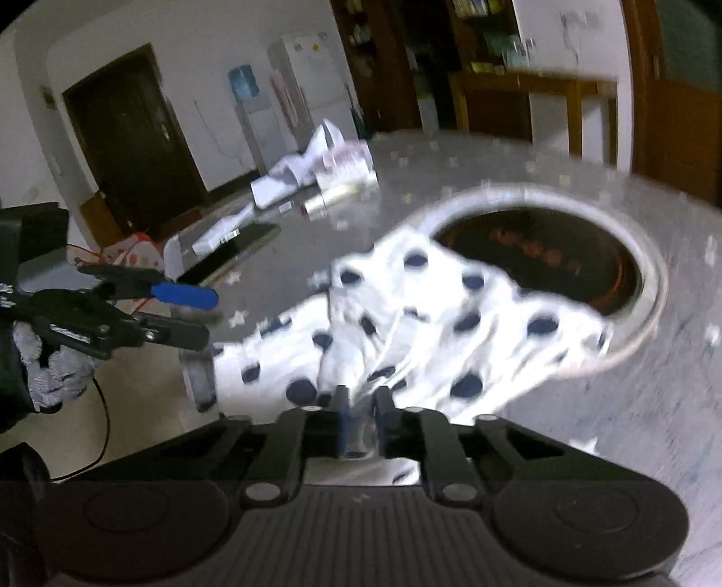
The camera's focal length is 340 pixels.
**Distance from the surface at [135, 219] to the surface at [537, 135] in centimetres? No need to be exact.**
Approx. 386 centimetres.

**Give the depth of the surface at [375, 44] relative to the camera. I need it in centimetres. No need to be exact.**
Approx. 272 centimetres.

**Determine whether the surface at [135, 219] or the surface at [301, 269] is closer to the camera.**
The surface at [301, 269].

